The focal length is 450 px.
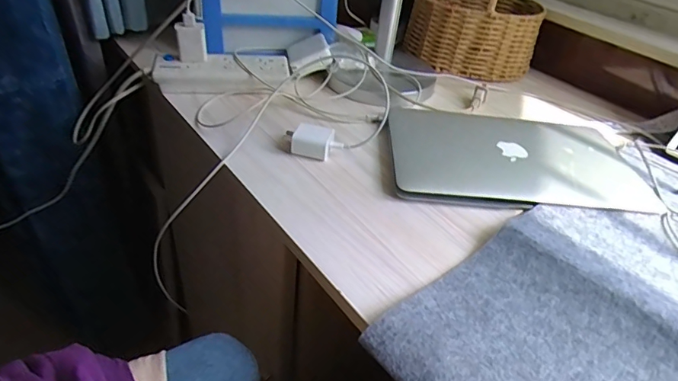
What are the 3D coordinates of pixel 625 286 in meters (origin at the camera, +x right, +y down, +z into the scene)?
(0.248, 0.083, 0.394)

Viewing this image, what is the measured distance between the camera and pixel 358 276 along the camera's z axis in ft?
1.337

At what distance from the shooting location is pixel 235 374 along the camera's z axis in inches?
16.37

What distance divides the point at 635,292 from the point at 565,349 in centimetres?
9.0

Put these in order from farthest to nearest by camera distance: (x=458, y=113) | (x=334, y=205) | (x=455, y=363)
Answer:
(x=458, y=113)
(x=334, y=205)
(x=455, y=363)

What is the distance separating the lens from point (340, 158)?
0.553 metres

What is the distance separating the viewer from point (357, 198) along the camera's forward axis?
498mm

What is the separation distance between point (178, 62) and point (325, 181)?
30.7cm

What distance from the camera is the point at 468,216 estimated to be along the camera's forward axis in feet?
1.586

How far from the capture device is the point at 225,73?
2.150ft

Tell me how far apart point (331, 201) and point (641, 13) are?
2.178 feet

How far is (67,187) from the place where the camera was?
31.92 inches

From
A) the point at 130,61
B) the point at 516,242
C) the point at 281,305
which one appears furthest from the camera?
the point at 130,61

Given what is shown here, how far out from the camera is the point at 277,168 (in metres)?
0.544

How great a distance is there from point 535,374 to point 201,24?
1.911ft

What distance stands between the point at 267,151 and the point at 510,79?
0.472 meters

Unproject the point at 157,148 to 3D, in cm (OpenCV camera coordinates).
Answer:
(-33.7, -7.9, 84.3)

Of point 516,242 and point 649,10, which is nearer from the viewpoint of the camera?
point 516,242

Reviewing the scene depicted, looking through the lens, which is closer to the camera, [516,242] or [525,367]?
[525,367]

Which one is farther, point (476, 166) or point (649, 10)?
point (649, 10)

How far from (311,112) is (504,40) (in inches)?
13.98

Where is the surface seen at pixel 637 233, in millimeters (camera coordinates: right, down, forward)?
(314, 45, 478)

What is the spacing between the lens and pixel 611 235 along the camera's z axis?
47.1 cm
